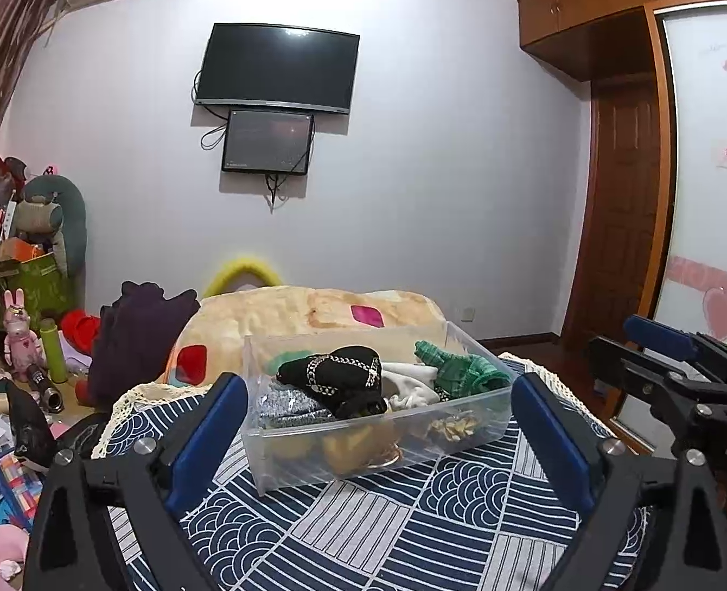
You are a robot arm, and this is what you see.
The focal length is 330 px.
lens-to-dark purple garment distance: 24.3 inches
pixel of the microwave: not in this picture
